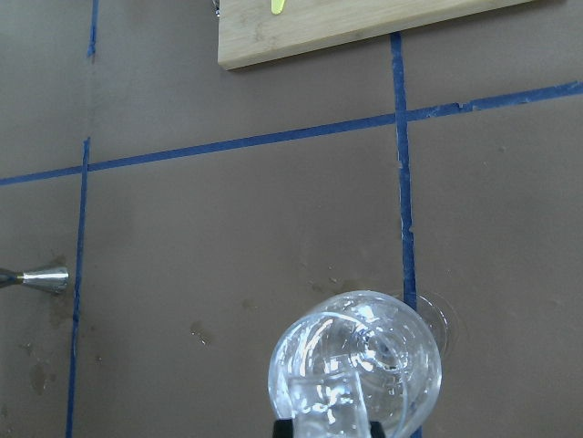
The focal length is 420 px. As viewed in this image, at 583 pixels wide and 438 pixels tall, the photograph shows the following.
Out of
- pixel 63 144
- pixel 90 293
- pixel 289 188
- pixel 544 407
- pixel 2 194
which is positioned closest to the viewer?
pixel 544 407

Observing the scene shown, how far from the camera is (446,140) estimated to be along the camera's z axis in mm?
364

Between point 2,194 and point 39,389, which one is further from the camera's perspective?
point 2,194

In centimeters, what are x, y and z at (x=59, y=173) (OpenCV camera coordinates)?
(-31.1, -5.8, 56.2)

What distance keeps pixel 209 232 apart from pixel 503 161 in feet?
0.951

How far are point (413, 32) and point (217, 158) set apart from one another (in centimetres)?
23.2

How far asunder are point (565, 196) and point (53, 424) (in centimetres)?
59.5

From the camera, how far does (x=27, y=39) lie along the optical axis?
63.1 centimetres

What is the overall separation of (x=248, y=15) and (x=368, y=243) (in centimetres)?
27.3

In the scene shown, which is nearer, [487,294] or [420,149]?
[487,294]

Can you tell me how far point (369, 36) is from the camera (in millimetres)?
400

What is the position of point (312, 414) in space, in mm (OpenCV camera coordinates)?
(7, 71, 153)

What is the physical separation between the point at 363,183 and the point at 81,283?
36.9 cm

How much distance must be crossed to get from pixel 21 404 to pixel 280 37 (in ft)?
1.797

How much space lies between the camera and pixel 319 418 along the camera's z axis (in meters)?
0.151

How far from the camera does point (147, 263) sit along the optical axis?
18.94 inches

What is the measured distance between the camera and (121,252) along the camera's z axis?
499 millimetres

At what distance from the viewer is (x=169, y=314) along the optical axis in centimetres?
45.9

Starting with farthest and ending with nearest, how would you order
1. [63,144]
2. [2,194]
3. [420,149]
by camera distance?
[2,194], [63,144], [420,149]

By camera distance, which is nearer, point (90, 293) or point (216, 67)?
point (216, 67)

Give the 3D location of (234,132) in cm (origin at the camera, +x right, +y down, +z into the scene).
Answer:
(-6.3, -9.2, 45.6)

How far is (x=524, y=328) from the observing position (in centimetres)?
32.2

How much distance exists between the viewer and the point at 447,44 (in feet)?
1.229
